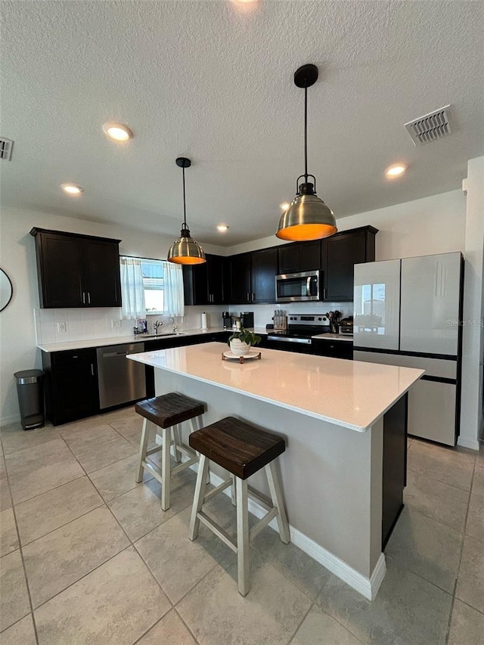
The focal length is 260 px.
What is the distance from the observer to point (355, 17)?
1.12 metres

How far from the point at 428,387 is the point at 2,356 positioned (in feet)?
15.7

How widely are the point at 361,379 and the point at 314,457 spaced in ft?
1.72

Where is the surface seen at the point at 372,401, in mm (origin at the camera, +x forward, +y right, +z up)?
(1206, 595, -359)

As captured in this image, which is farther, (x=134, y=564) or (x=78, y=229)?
(x=78, y=229)

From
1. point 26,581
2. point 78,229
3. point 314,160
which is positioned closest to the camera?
point 26,581

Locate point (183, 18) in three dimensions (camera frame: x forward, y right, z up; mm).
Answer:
(1112, -246, 1278)

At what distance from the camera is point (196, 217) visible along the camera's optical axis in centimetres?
366

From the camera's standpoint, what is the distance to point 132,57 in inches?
50.5

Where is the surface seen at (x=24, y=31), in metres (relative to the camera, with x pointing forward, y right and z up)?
(1.15, -0.95, 1.27)

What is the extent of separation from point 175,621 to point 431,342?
2799 mm

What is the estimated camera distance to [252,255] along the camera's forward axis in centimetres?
471

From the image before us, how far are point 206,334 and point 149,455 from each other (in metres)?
2.38

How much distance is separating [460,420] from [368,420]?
232cm

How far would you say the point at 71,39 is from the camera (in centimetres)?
119

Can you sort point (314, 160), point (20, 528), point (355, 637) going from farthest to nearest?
1. point (314, 160)
2. point (20, 528)
3. point (355, 637)

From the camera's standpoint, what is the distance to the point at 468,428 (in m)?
2.51

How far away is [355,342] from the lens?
122 inches

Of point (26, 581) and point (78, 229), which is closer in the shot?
point (26, 581)

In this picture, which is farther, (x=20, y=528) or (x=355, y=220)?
(x=355, y=220)

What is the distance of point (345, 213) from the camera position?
3.61 meters

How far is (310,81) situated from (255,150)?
70 cm

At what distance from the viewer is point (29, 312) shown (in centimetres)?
336
